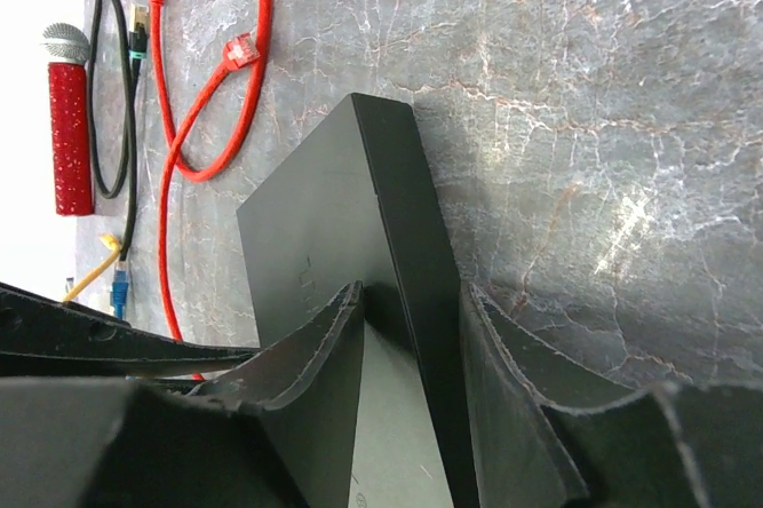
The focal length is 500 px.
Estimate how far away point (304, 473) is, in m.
0.065
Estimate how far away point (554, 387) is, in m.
0.073
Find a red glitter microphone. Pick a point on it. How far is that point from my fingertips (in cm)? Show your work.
Where the fingertips would meet: pixel (413, 292), depth ~ 14.9 cm
Red glitter microphone: pixel (64, 39), depth ~ 57.5 cm
Forward = object depth - fingertip depth = 57.5 - 14.9 = 42.6 cm
Right of the fingertips ~ -41.4 cm
Down from the fingertips ~ -24.7 cm
Total distance = sqrt(forward**2 + right**2 + down**2) = sqrt(42.6**2 + (-41.4)**2 + (-24.7)**2) = 64.3 cm
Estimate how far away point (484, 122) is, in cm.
14.8
